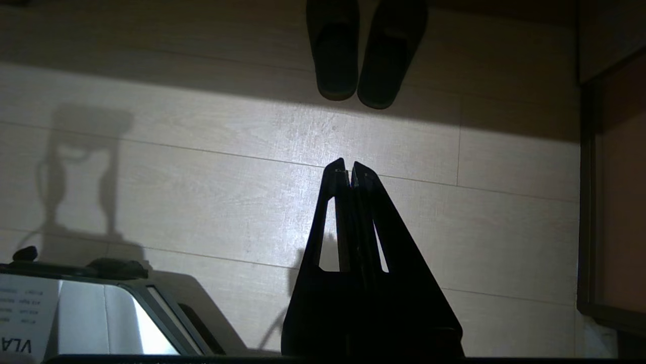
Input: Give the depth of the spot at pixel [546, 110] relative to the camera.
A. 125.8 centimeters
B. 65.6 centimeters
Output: B. 65.6 centimeters
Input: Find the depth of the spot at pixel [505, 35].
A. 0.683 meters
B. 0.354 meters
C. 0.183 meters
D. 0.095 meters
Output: A. 0.683 meters
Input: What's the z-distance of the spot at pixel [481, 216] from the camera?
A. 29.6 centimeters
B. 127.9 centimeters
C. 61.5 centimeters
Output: C. 61.5 centimeters
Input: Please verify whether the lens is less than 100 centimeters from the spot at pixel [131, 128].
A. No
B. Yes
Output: B. Yes
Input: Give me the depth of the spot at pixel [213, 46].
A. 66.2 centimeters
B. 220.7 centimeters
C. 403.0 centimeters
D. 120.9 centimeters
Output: A. 66.2 centimeters
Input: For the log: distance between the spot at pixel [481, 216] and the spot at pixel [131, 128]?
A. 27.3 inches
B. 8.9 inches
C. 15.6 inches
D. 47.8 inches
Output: A. 27.3 inches
